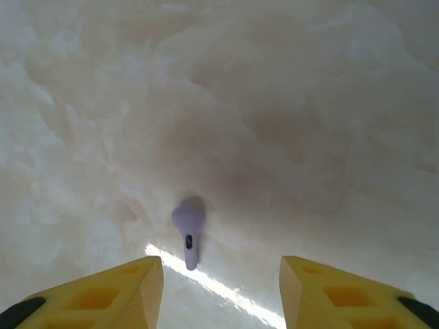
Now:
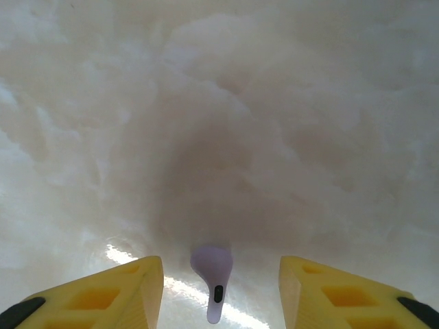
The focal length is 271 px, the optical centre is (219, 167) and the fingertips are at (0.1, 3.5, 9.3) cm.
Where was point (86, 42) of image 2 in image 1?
[99, 56]
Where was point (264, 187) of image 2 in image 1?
[229, 160]
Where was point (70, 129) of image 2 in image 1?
[88, 119]
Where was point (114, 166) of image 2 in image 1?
[118, 147]
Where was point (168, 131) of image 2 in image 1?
[156, 119]
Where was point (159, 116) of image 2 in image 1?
[149, 108]
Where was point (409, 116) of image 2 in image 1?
[349, 98]
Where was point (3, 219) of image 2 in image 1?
[45, 187]
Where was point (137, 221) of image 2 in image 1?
[135, 189]
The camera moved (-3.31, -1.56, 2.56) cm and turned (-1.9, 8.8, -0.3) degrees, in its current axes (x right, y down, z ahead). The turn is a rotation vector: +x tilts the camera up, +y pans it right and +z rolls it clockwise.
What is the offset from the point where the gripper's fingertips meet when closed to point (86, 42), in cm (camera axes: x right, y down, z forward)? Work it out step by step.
Same point in image 1: (99, 56)
Lens distortion: small
Corrected for the turn = (99, 56) rotated by (1.9, -8.8, 0.3) degrees = (43, 34)
Disparity in x = 43 − 86 = -43 px
Pixels from centre = 43 − 219 = -176 px
Depth = (focal length × move right − pixels from centre × move ahead) / disparity = (271 × (-3.31) − (-176) × 2.56) / (-43) = (-897.01 − (-450.56)) / (-43) = -446.45 / (-43) = 10.4 cm
Right of the camera = (x − centre x) × depth / focal length = (86 − 219) × 10.4 / 271 = -5.1 cm
Down from the camera = (y − centre y) × depth / focal length = (42 − 167) × 10.4 / 271 = -4.8 cm
From the fingertips = (right, down, depth) − fingertips = (-5.1, -4.8, 10.4) − (0.1, 3.5, 9.3) = (-5.2, -8.3, 1.1) cm
Would the fingertips close on that exact spot? no
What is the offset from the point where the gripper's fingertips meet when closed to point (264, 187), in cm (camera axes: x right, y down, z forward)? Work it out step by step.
Same point in image 1: (229, 160)
Lens distortion: small
Corrected for the turn = (229, 160) rotated by (1.9, -8.8, 0.3) degrees = (187, 151)
Disparity in x = 187 − 264 = -77 px
Pixels from centre = 187 − 219 = -32 px
Depth = (focal length × move right − pixels from centre × move ahead) / disparity = (271 × (-3.31) − (-32) × 2.56) / (-77) = (-897.01 − (-81.92)) / (-77) = -815.09 / (-77) = 10.6 cm
Right of the camera = (x − centre x) × depth / focal length = (264 − 219) × 10.6 / 271 = 1.8 cm
Down from the camera = (y − centre y) × depth / focal length = (187 − 167) × 10.6 / 271 = 0.8 cm
From the fingertips = (right, down, depth) − fingertips = (1.8, 0.8, 10.6) − (0.1, 3.5, 9.3) = (1.7, -2.7, 1.3) cm
Would the fingertips close on that exact spot? no
